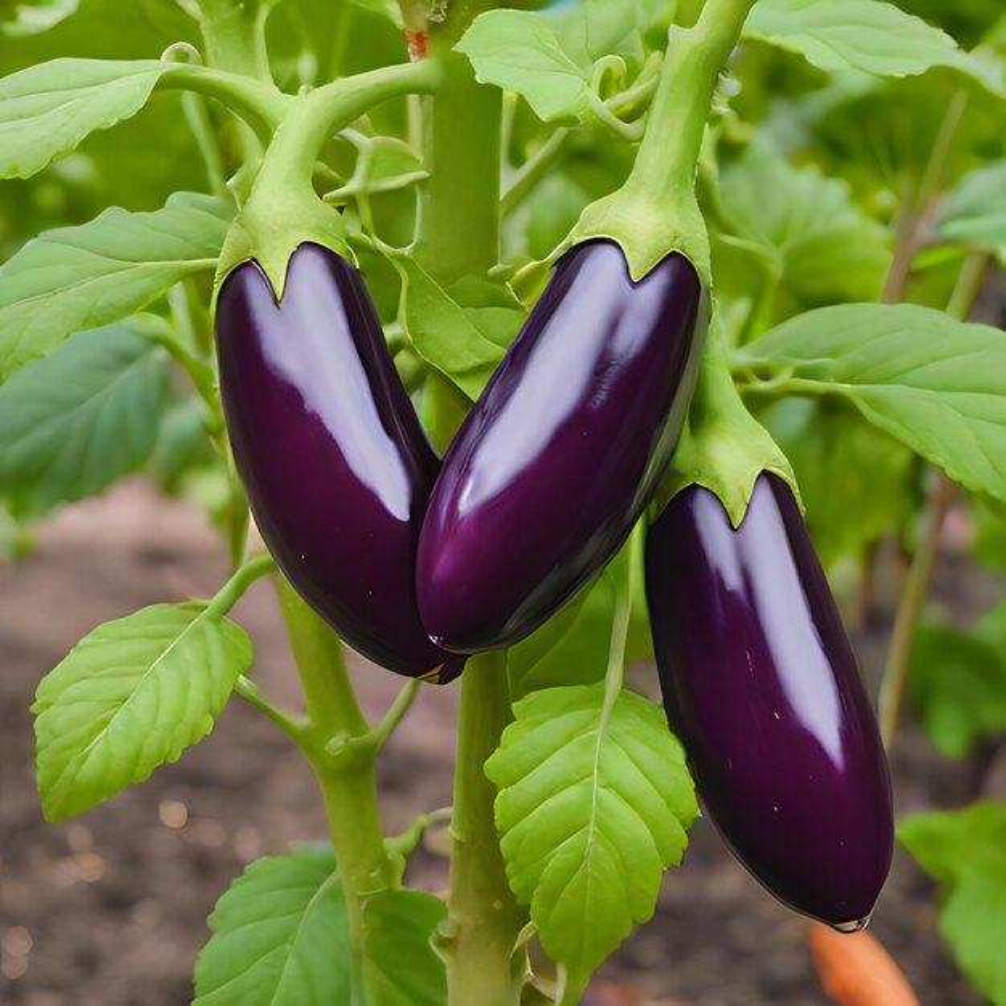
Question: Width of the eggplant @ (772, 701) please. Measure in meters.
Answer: 0.061 m

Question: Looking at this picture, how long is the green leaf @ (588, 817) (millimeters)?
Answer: About 96 mm.

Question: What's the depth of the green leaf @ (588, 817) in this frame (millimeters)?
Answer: Looks like 659 mm.

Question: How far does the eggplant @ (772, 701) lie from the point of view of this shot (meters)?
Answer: The camera is 0.626 m from the eggplant @ (772, 701).

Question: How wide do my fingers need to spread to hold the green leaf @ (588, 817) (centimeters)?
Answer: Something like 6.3 cm.

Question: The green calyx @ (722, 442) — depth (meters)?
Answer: Roughly 0.653 m.

